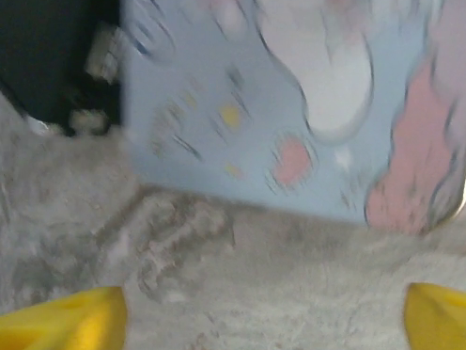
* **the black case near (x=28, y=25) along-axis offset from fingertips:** 15 centimetres
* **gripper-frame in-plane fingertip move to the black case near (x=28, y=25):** left: 13 centimetres; up: 5 centimetres
